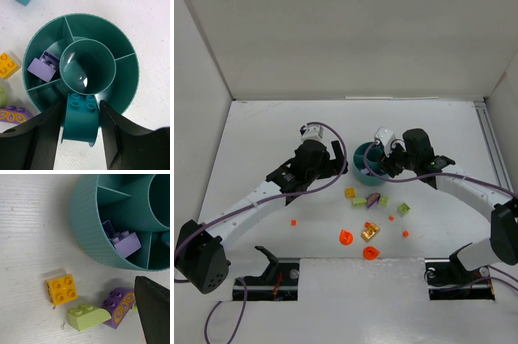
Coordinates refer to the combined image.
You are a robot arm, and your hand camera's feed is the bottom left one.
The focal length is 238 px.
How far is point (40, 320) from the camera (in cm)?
30.3
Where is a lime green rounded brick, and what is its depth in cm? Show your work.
Pixel: (85, 317)
Opposite edges: (68, 323), (104, 309)
Span in pixels = √((104 − 68)² + (323 − 309)²) = 39 px
True span ≈ 5.0 cm
Depth = focal length × true span / span in pixels = 238 × 5.0 / 39 = 30.5 cm
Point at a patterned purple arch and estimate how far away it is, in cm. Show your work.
Pixel: (119, 306)
Opposite edges: (108, 298), (127, 312)
Span in pixels = √((127 − 108)² + (312 − 298)²) = 24 px
True span ≈ 3.3 cm
Depth = focal length × true span / span in pixels = 238 × 3.3 / 24 = 32.7 cm
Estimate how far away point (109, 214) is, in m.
0.291
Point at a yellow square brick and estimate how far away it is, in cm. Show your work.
Pixel: (62, 290)
Opposite edges: (57, 277), (66, 302)
Span in pixels = √((66 − 57)² + (302 − 277)²) = 27 px
True span ≈ 3.3 cm
Depth = focal length × true span / span in pixels = 238 × 3.3 / 27 = 29.1 cm
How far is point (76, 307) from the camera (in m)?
0.323
